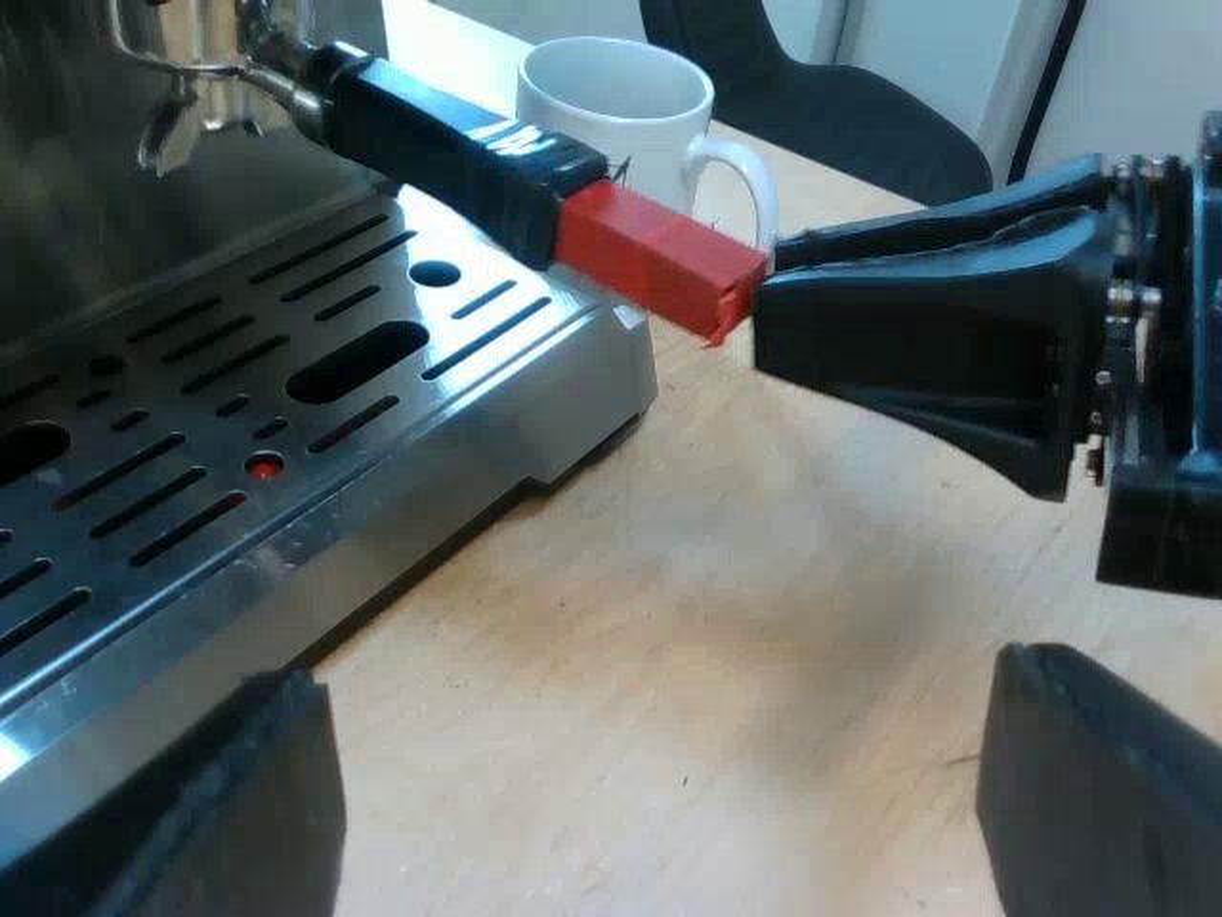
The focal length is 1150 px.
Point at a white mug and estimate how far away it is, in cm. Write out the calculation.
Location: (634, 100)
Opposite edges: (526, 57), (774, 181)
Size in pixels = √((774 − 526)² + (181 − 57)²) = 277 px
True size ≈ 11.6 cm
Distance = focal length × true size / size in pixels = 1150 × 11.6 / 277 = 48.2 cm
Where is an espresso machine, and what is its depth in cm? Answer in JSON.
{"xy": [281, 373], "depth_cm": 36.6}
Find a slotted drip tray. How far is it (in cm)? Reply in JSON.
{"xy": [184, 425], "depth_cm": 34.3}
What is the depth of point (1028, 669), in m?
0.107
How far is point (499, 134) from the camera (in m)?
0.273
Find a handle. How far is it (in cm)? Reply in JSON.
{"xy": [707, 151], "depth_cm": 46.8}
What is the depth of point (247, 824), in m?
0.095
